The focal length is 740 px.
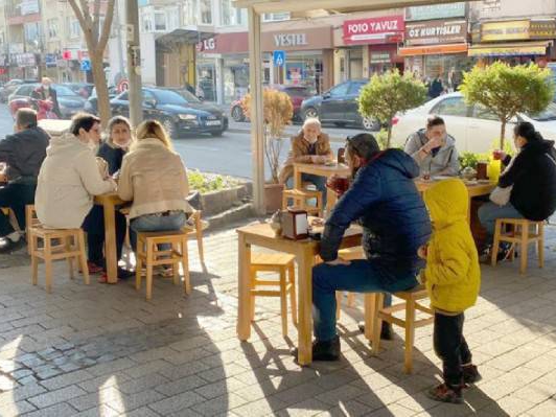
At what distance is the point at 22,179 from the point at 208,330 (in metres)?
3.37

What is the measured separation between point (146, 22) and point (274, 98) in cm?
3227

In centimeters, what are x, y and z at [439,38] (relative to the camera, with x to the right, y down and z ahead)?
(578, -610, 2668)

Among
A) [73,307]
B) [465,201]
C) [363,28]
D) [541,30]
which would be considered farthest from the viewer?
[363,28]

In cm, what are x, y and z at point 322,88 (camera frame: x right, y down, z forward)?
(194, -525, 3243)

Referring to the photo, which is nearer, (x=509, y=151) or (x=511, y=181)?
(x=511, y=181)

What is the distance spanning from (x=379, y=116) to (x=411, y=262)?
672 centimetres

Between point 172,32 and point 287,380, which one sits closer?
point 287,380

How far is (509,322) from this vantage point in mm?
5517

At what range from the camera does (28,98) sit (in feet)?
81.9

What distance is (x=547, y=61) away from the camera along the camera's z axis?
24.2m

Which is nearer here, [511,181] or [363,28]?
[511,181]

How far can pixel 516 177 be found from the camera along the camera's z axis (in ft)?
22.4

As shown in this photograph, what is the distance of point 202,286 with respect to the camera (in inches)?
255

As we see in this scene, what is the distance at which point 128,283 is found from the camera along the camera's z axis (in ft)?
21.6

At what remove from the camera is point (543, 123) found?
1312cm

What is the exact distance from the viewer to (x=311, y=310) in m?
4.72

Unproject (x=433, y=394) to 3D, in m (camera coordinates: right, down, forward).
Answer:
(0.88, 1.05, 4.21)

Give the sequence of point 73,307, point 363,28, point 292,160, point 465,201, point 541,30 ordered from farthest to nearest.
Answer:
point 363,28 → point 541,30 → point 292,160 → point 73,307 → point 465,201

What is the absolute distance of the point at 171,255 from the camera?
6.41m

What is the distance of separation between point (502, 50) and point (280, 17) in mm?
12084

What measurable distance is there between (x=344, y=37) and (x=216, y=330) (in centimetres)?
2604

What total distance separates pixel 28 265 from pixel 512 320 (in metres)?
4.55
